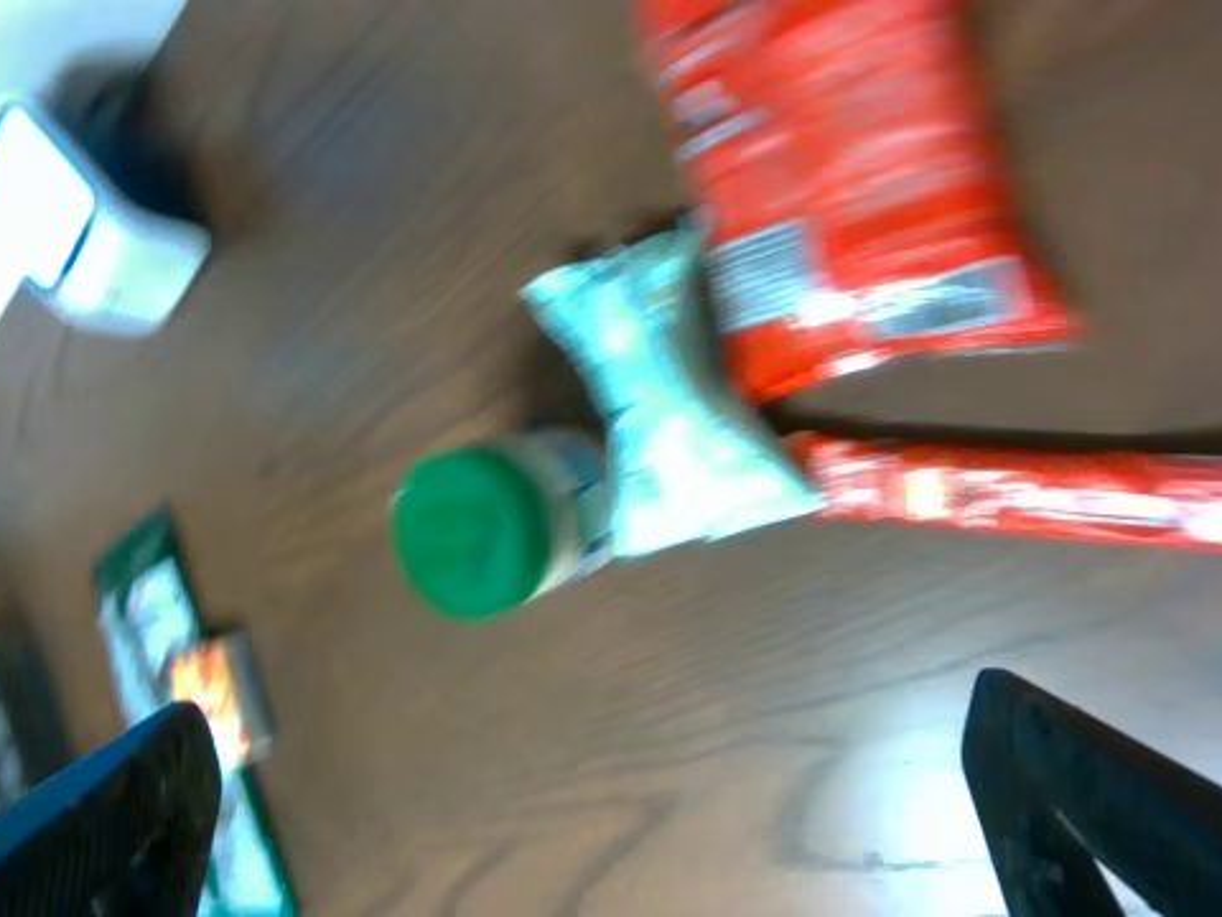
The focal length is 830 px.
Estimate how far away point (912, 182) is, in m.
0.250
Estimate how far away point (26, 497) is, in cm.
71.4
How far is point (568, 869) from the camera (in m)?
0.413
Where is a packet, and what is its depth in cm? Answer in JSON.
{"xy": [874, 268], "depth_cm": 26.2}
